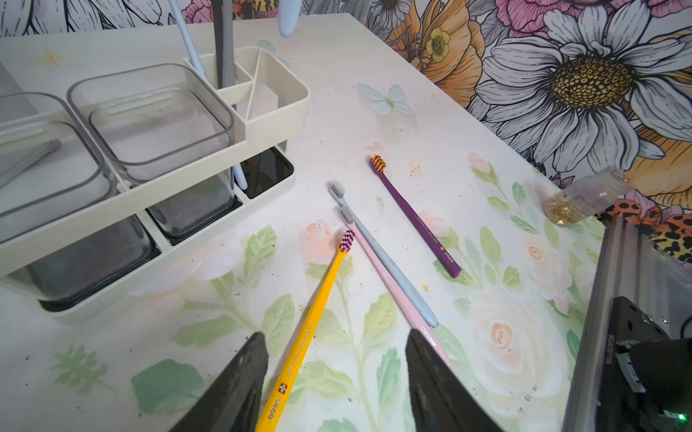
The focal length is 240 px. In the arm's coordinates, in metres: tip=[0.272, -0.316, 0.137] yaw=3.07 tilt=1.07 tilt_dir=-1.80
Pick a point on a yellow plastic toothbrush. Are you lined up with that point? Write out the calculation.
Yellow plastic toothbrush: at (310, 325)
Going straight down, the gripper lands at: (297, 363)
Error right in the picture ≈ 0.008 m
Error up in the picture ≈ 0.027 m
Picture right, in the arm's axes = (cos(yaw), sin(yaw)) = (cos(3.07), sin(3.07)) = (-0.997, 0.072)
Picture up, in the arm's axes = (-sin(yaw), cos(yaw)) = (-0.072, -0.997)
Move = error right × picture right + error up × picture up = 0.008 × (-0.997, 0.072) + 0.027 × (-0.072, -0.997) = (-0.010, -0.026) m
New position = tip + move = (0.272, -0.316) + (-0.010, -0.026) = (0.262, -0.342) m
Length of the move = √((-0.010)² + (-0.026)²) = 0.028 m
Lined up (within 0.02 m)? 0.028 ≥ 0.02, so no
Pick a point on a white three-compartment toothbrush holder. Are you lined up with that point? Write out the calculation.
White three-compartment toothbrush holder: at (279, 80)
Going straight down, the gripper lands at: (297, 363)
Error right in the picture ≈ -0.048 m
Error up in the picture ≈ 0.207 m
Picture right, in the arm's axes = (cos(yaw), sin(yaw)) = (cos(3.07), sin(3.07)) = (-0.997, 0.072)
Picture up, in the arm's axes = (-sin(yaw), cos(yaw)) = (-0.072, -0.997)
Move = error right × picture right + error up × picture up = -0.048 × (-0.997, 0.072) + 0.207 × (-0.072, -0.997) = (0.033, -0.210) m
New position = tip + move = (0.272, -0.316) + (0.033, -0.210) = (0.305, -0.526) m
Length of the move = √(0.033² + (-0.210)²) = 0.213 m
Lined up (within 0.02 m)? 0.213 ≥ 0.02, so no
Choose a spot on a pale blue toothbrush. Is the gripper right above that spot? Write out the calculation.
Pale blue toothbrush: at (288, 18)
Going straight down, the gripper lands at: (297, 363)
Error right in the picture ≈ -0.043 m
Error up in the picture ≈ 0.187 m
Picture right, in the arm's axes = (cos(yaw), sin(yaw)) = (cos(3.07), sin(3.07)) = (-0.997, 0.072)
Picture up, in the arm's axes = (-sin(yaw), cos(yaw)) = (-0.072, -0.997)
Move = error right × picture right + error up × picture up = -0.043 × (-0.997, 0.072) + 0.187 × (-0.072, -0.997) = (0.029, -0.190) m
New position = tip + move = (0.272, -0.316) + (0.029, -0.190) = (0.301, -0.506) m
Length of the move = √(0.029² + (-0.190)²) = 0.192 m
Lined up (within 0.02 m)? 0.192 ≥ 0.02, so no
